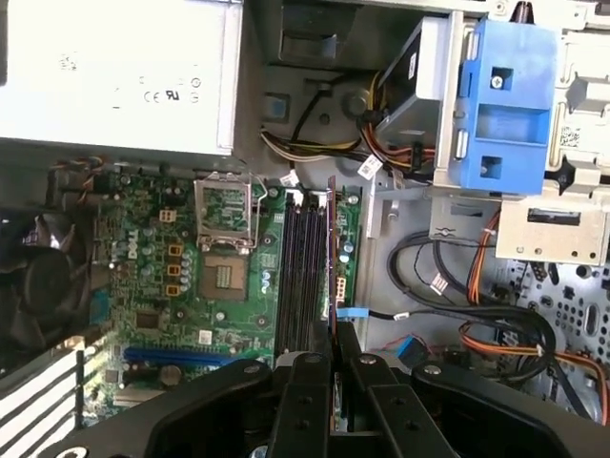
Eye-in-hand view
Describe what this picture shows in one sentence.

A black gripper reaches into an open desktop computer with a green circuit board, a fan, a metal power supply, a blue plastic bracket and bundles of cables.

Does point column 234, row 283 lie beyond 160 mm of the camera? (yes/no)

Yes.

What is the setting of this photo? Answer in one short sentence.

It is the inside of an opened metal computer case.

Range to point column 539, row 143?

Approximately 186 mm.

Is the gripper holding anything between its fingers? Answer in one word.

Yes

